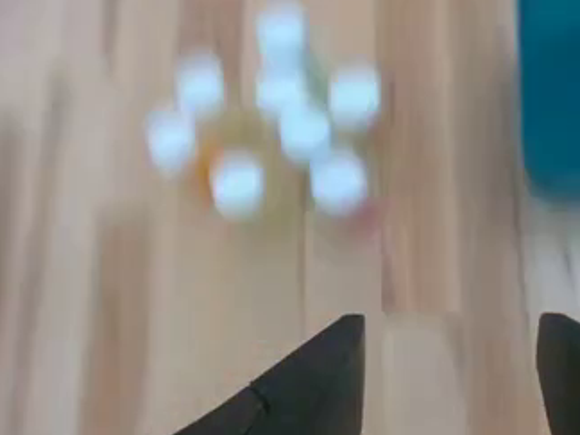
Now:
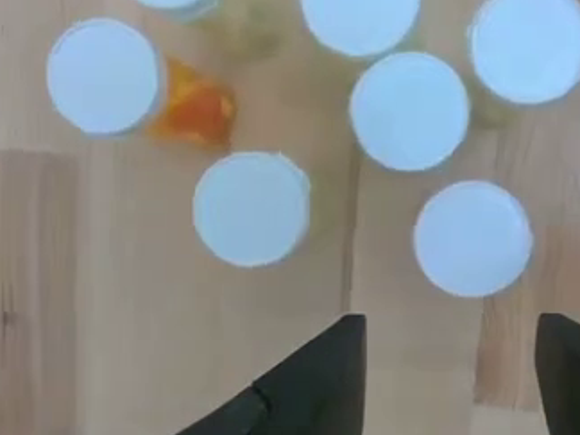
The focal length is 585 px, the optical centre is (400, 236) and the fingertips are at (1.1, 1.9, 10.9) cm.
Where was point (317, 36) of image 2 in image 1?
[265, 110]
